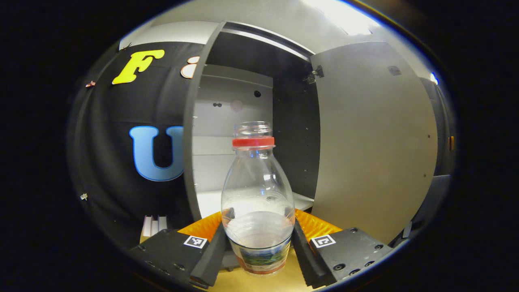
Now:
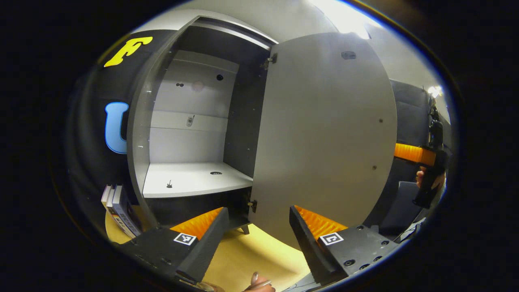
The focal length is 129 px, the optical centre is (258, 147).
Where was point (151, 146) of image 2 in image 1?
[196, 175]
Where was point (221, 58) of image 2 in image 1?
[253, 73]
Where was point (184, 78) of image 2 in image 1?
[219, 96]
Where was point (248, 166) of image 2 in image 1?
[304, 188]
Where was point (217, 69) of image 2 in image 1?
[252, 85]
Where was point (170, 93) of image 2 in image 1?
[207, 114]
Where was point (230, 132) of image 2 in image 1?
[280, 152]
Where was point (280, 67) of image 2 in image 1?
[329, 82]
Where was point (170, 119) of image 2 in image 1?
[213, 144]
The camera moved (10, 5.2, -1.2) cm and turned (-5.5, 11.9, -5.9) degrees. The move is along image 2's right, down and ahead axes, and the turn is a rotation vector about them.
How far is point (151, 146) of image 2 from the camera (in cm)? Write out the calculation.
Same point in image 1: (196, 175)
Lens distortion: too large to triangulate
Depth by eye ~ 39.2 cm
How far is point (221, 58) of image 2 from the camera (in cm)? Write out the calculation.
Same point in image 1: (253, 73)
Lens distortion: too large to triangulate
Depth by eye ~ 49.2 cm
